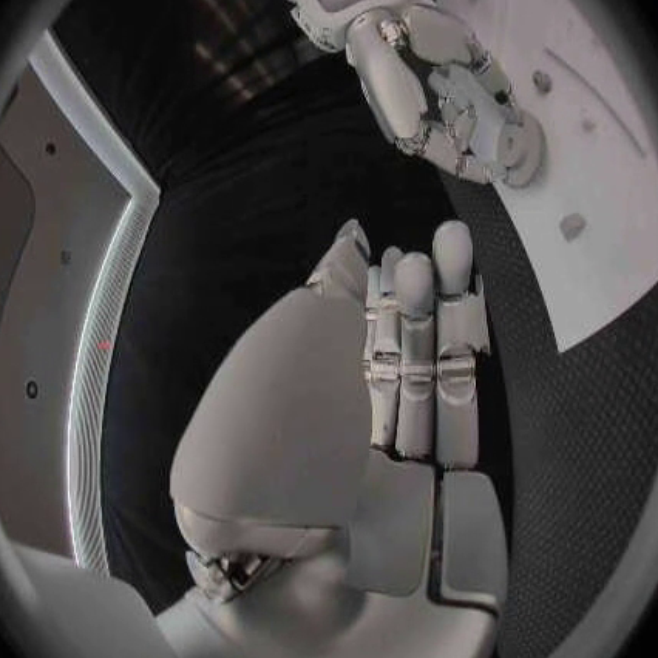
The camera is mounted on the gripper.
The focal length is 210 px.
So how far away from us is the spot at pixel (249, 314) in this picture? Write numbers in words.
Thirty inches
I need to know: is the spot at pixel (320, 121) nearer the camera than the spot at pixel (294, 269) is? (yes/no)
No
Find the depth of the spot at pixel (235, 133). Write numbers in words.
Forty-three inches
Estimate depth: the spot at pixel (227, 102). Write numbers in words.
Thirty-six inches
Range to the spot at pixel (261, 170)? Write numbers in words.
Thirty-nine inches
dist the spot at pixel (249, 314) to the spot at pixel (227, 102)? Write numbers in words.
Forty-four inches
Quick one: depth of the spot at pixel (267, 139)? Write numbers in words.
Forty-two inches
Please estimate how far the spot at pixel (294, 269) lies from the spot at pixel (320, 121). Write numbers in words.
Thirty-two inches
